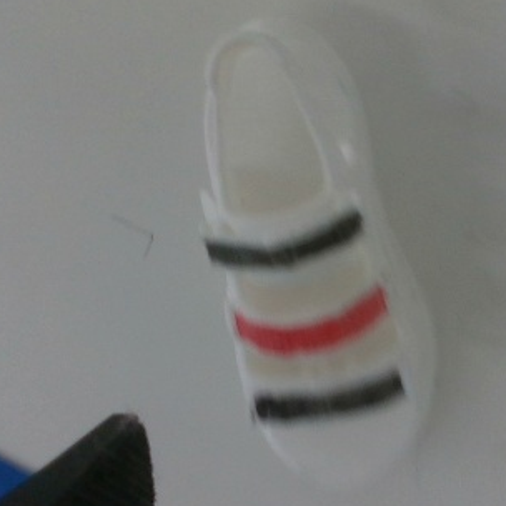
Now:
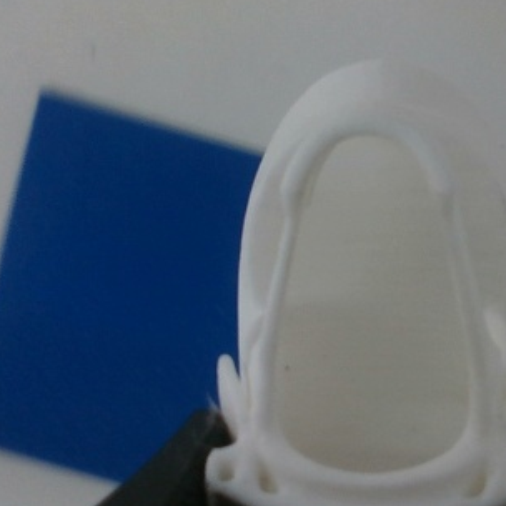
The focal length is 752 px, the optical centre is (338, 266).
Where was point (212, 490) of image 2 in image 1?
on the gripper
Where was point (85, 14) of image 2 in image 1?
out of view
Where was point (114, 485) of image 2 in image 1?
on the gripper
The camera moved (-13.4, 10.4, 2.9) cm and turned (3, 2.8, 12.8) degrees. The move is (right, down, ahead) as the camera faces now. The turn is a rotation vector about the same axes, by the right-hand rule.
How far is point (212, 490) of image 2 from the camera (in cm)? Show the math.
Match in image 1: it moves with the camera, so can't triangulate
Depth ≈ 10.0 cm
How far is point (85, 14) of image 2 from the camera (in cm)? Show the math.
Match in image 1: out of view, so can't triangulate
Depth ≈ 20.1 cm
